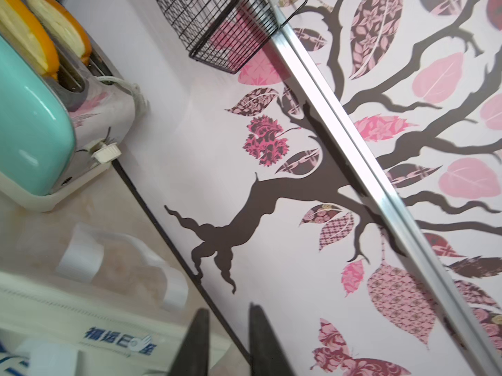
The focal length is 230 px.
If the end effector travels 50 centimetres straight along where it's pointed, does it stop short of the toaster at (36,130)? no
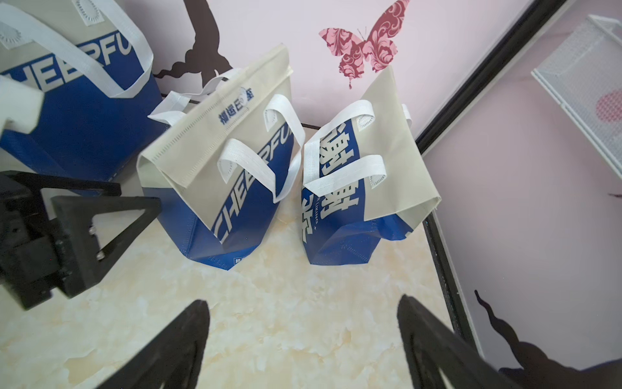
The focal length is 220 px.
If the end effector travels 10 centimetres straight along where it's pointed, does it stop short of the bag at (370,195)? yes
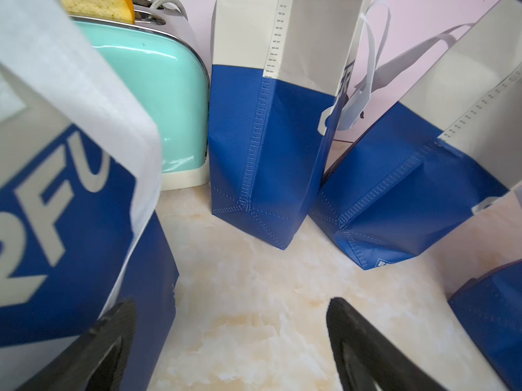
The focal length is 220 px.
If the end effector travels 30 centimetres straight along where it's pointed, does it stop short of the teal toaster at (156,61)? no
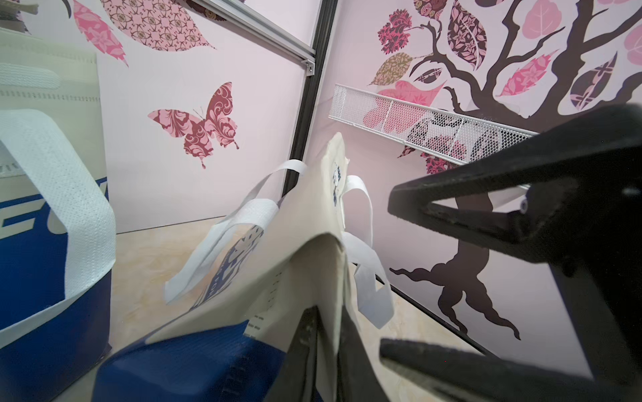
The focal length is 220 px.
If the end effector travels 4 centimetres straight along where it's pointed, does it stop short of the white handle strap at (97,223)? yes
